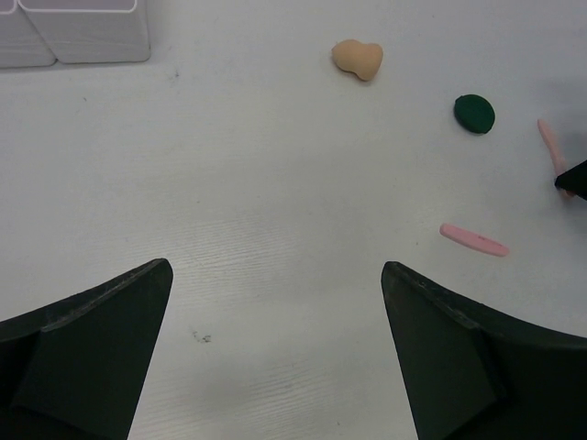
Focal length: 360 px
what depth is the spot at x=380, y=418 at 13.1 inches
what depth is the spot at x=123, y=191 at 13.6 inches
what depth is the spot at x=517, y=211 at 15.9 inches
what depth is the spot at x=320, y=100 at 15.8 inches
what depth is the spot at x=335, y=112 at 15.7 inches
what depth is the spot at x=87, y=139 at 13.8 inches
